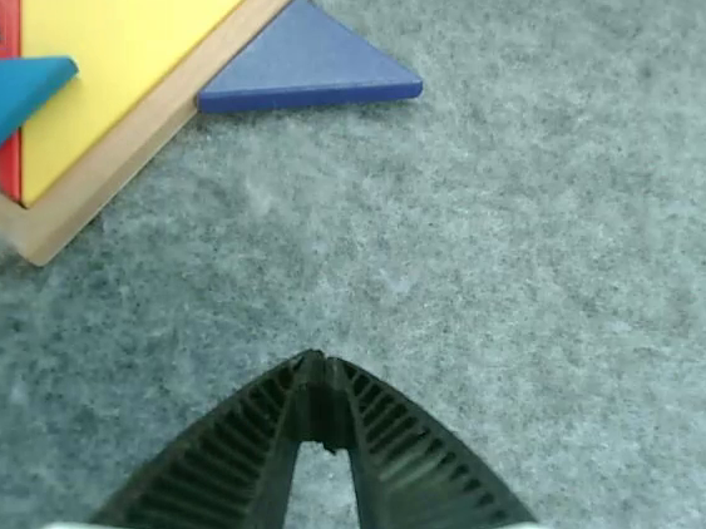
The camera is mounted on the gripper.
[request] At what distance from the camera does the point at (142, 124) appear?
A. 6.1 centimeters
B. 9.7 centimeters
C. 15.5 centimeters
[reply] C.
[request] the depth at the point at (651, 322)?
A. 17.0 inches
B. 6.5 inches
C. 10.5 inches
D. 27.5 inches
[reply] B.
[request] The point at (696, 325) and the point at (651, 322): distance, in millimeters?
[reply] 14 millimeters.
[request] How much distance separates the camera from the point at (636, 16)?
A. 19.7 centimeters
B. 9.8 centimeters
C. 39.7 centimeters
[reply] A.
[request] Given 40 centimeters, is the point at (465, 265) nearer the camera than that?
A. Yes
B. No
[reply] A.
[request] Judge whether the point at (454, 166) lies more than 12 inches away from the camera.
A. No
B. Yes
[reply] A.
